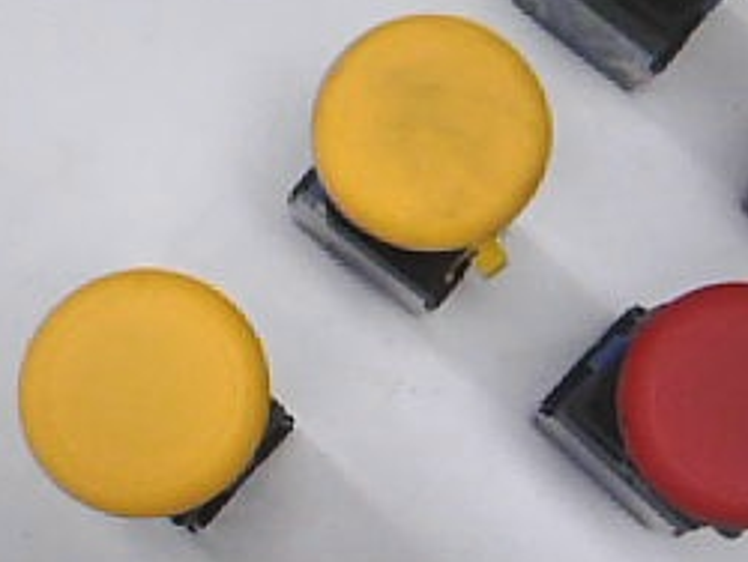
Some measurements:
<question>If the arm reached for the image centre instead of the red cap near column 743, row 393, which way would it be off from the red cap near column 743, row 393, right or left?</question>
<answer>left</answer>
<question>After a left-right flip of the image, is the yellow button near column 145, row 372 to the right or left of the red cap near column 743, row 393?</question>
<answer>right</answer>
